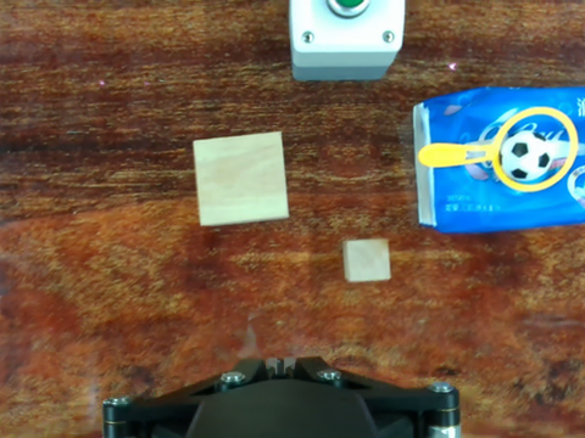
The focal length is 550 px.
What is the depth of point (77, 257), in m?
0.437
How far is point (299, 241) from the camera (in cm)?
43.7
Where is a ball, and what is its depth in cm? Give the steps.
Position in the image: (525, 151)
Edges: (525, 132), (525, 181)
Span in pixels = 181 − 132 = 49 px
Physical span ≈ 3.5 cm
Depth = focal length × physical span ÷ span in pixels = 550 × 3.5 ÷ 49 = 39.3 cm
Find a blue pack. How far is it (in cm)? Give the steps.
Position in the image: (468, 205)
Edges: (518, 88), (528, 226)
Span in pixels = √((528 − 518)² + (226 − 88)²) = 138 px
Physical span ≈ 10.0 cm
Depth = focal length × physical span ÷ span in pixels = 550 × 10.0 ÷ 138 = 39.9 cm
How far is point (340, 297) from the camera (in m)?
0.437
